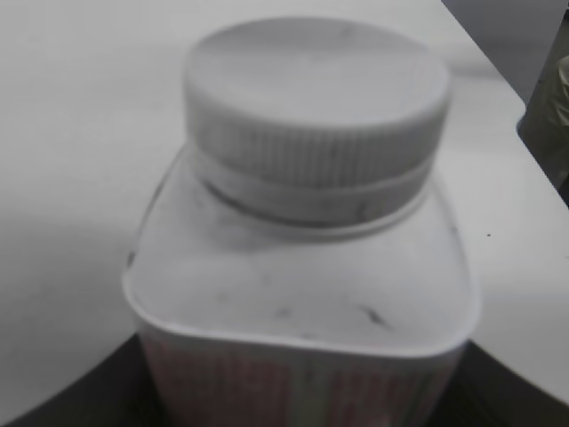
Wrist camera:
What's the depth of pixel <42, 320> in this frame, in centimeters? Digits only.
13.6
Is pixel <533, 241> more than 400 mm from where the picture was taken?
no
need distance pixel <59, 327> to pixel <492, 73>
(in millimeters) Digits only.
399
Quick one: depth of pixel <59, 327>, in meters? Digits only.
0.135
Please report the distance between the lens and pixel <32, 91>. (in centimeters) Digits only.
22.4
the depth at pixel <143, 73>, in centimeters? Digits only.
26.2
